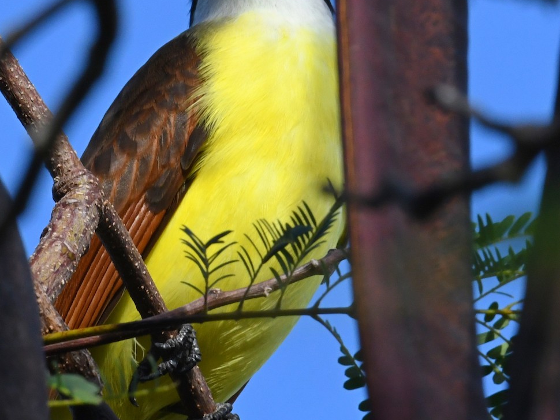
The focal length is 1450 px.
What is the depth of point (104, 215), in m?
0.50
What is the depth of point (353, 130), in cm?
30.0
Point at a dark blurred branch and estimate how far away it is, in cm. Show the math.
Pixel: (463, 178)
Endpoints: (351, 201), (559, 120)
Size in the image = √((559 − 351)² + (201 − 120)²) = 223 px
Physical size ≈ 4.3 cm
Distance from the camera = focal length × physical size ÷ size in the image = 1450 × 4.3 ÷ 223 = 28.0 cm
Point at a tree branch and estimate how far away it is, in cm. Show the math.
Pixel: (202, 310)
Endpoints: (44, 349), (346, 258)
Size in the image = √((346 − 44)² + (349 − 258)²) = 315 px
Physical size ≈ 9.1 cm
Distance from the camera = focal length × physical size ÷ size in the image = 1450 × 9.1 ÷ 315 = 41.9 cm
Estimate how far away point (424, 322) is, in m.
0.30
